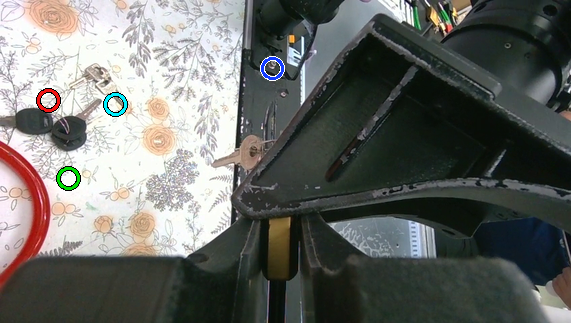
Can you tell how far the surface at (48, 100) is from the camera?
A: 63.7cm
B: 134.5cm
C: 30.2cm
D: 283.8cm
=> C
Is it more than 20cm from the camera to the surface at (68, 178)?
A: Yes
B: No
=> A
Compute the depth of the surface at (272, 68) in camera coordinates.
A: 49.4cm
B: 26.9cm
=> A
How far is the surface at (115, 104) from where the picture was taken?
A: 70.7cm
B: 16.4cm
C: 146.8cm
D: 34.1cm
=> D
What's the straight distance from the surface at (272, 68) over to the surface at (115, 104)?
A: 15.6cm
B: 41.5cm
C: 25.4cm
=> C
